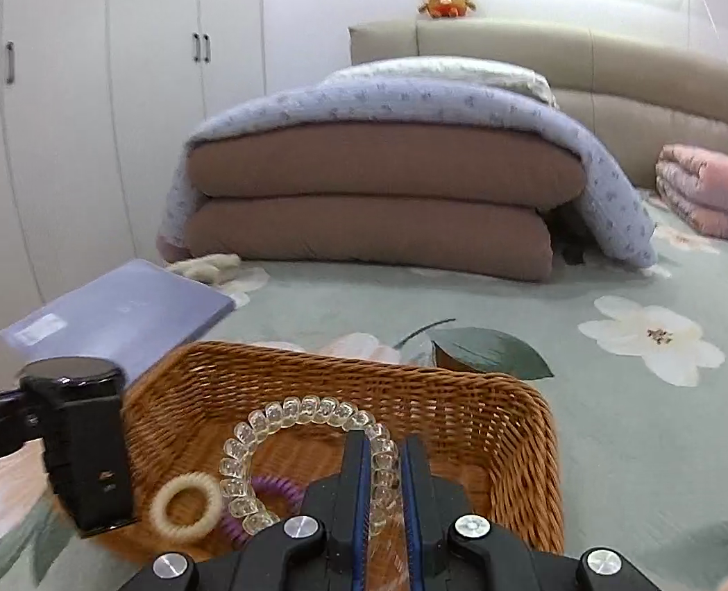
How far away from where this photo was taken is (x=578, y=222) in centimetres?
63.4

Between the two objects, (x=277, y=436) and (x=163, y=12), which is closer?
(x=277, y=436)

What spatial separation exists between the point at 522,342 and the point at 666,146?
49.53 inches

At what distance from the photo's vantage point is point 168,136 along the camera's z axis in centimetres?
140.1

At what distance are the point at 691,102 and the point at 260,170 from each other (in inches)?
62.96

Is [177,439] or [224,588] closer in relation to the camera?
[224,588]

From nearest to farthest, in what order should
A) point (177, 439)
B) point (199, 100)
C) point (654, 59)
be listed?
point (177, 439) < point (654, 59) < point (199, 100)

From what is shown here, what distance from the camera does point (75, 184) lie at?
1.048 metres

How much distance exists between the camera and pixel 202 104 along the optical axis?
5.041 feet

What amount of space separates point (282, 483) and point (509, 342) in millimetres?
292

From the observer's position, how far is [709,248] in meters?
0.757

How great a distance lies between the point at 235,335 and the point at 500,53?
1468mm

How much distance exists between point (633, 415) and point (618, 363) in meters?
0.085

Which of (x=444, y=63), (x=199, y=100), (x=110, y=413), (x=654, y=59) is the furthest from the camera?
(x=199, y=100)

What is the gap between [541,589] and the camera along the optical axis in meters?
0.054

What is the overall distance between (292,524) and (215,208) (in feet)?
2.318

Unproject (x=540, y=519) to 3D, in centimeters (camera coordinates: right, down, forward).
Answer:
(8.4, 10.6, 17.1)

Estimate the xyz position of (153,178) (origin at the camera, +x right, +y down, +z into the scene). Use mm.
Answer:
(-757, -434, 1368)

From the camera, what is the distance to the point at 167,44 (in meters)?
1.273

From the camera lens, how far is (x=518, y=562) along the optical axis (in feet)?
0.203

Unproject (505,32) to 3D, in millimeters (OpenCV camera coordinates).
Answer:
(517, -1019, 1336)

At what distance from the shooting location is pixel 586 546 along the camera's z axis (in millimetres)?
207
